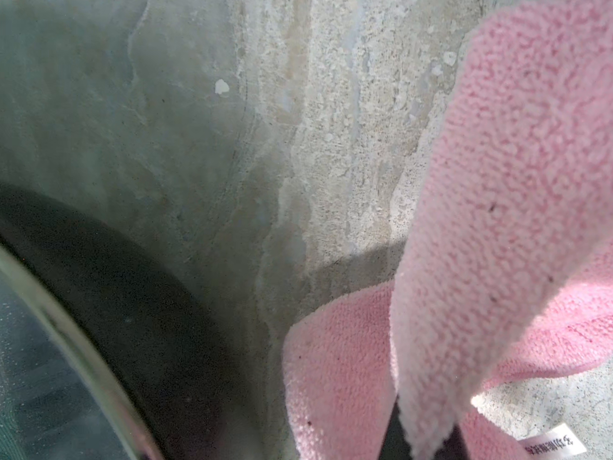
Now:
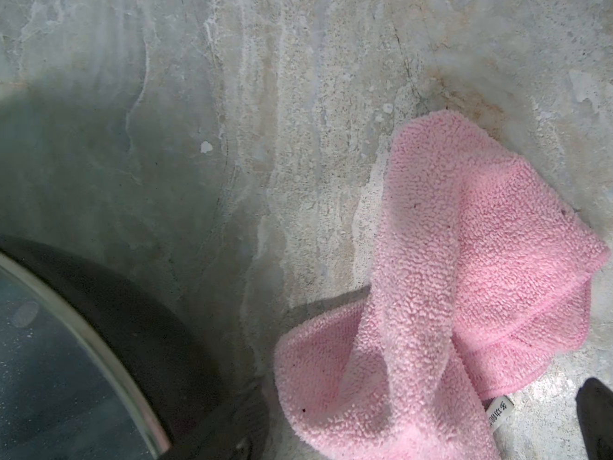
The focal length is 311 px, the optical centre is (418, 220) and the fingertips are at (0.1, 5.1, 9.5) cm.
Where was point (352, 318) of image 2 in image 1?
[374, 304]
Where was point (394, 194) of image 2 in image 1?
[460, 175]
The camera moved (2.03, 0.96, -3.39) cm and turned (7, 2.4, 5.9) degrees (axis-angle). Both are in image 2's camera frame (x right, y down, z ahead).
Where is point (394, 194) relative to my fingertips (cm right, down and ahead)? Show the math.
Same point in image 1: (460, 175)
Lens distortion: small
With the camera's turn undone = (460, 175) rotated by (-7, -2.4, -5.9) degrees = (444, 210)
Disparity in x = 444 - 394 = 50 px
Pixels from centre = 444 - 418 = 26 px
Depth = (focal length * move right - pixels from centre * move ahead) / disparity = (311 * 2.03 - 26 * (-3.39)) / 50 = (631.33 - (-88.14)) / 50 = 719.47 / 50 = 14.4 cm
Right of the camera = (x - centre x) * depth / focal length = (394 - 418) * 14.4 / 311 = -1.1 cm
Down from the camera = (y - centre y) * depth / focal length = (194 - 220) * 14.4 / 311 = -1.2 cm
Offset = (right, down, depth) - fingertips = (-1.1, -1.2, 14.4) - (0.1, 5.1, 9.5) = (-1.2, -6.3, 4.9) cm
Would the fingertips close on that exact spot? no
